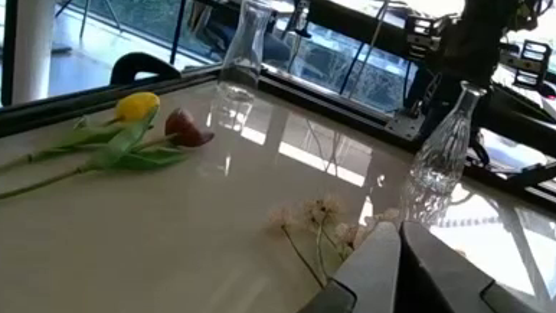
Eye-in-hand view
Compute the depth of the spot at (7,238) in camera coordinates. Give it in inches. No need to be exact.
Roughly 13 inches
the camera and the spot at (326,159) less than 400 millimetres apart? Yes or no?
No
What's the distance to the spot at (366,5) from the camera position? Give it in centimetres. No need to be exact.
Roughly 111 centimetres
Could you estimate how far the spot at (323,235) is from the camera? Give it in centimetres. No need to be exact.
Roughly 42 centimetres
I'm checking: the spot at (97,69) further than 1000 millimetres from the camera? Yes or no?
Yes
